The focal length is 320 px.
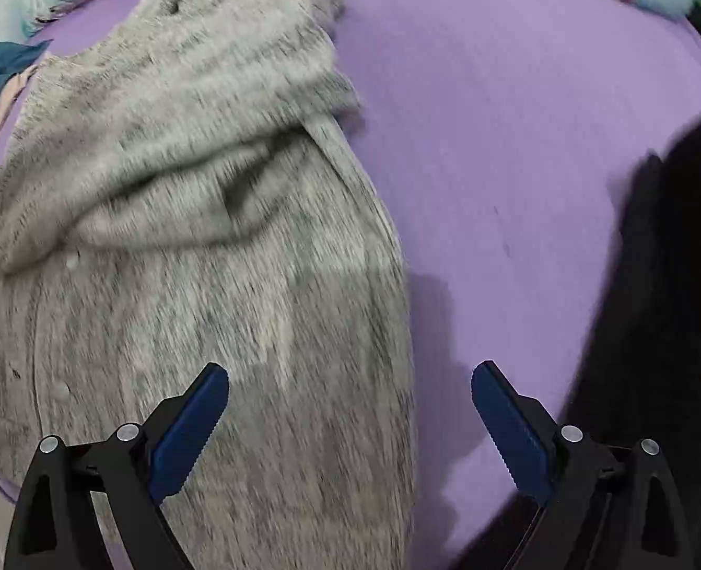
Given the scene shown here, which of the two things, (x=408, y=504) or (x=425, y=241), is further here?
(x=425, y=241)

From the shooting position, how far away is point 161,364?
0.533 ft

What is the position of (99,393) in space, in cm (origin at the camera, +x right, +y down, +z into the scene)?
(-17.0, 7.6, 15.7)

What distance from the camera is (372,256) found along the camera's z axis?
6.20 inches

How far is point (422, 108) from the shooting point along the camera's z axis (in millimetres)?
203

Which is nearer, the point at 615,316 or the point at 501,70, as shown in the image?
the point at 615,316

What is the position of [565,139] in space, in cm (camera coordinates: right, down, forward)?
(17.4, -11.5, 19.4)

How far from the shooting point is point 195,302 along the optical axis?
0.165m

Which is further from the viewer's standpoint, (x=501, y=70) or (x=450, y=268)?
(x=501, y=70)

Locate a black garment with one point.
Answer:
(685, 270)

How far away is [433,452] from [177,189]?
20.1cm

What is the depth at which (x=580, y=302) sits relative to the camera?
0.549 feet

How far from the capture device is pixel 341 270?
16.0 centimetres

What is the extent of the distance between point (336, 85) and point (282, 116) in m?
0.037

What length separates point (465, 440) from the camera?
0.154 metres

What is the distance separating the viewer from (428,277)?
175mm

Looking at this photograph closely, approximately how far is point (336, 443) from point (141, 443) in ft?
0.362

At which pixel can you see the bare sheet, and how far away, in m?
[513,139], 0.194 m

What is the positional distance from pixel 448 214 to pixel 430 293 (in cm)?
5.0
